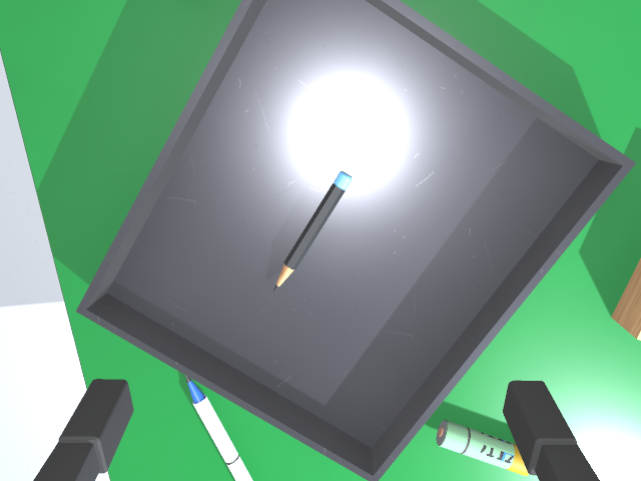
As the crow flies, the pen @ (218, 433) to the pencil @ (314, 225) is 170 millimeters.
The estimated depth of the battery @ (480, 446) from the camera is 355 millimeters.
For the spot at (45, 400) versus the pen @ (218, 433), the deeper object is the spot at (45, 400).
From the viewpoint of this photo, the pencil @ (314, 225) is 326 millimeters away.
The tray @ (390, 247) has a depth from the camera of 336 millimeters.
